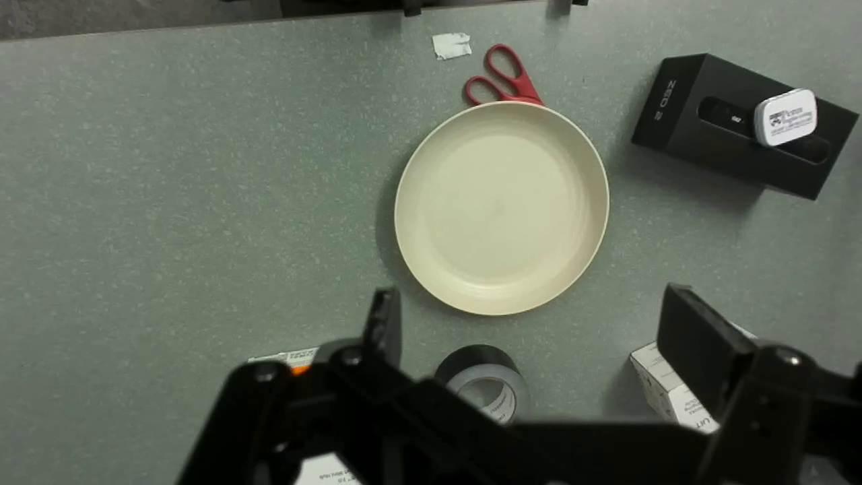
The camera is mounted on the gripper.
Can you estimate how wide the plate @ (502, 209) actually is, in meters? about 0.254 m
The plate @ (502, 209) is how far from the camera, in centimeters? about 59.8 cm
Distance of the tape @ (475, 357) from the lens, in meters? about 0.614 m
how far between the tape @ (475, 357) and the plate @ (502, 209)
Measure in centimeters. about 18.6 cm
